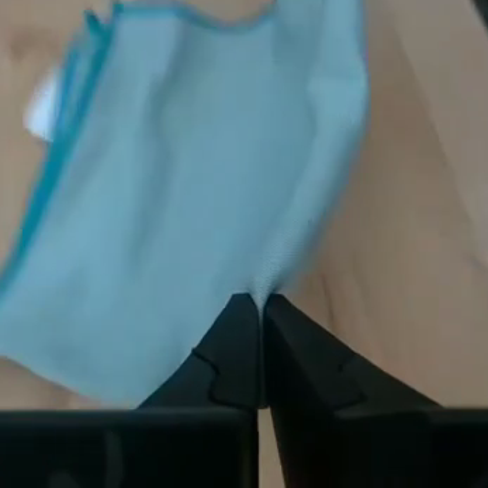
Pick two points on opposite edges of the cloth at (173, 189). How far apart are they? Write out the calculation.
True size ≈ 19.2 cm
Edges: (94, 400), (236, 23)
Size in the image = √((236 − 94)² + (400 − 23)²) = 403 px
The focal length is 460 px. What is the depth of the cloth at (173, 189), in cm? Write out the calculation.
Depth = focal length × true size / size in the image = 460 × 19.2 / 403 = 21.9 cm
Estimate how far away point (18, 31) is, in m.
0.275
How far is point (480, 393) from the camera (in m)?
0.168
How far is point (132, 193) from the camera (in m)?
0.211
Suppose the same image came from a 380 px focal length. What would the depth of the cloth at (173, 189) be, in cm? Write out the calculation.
Depth = focal length × true size / size in the image = 380 × 19.2 / 403 = 18.1 cm
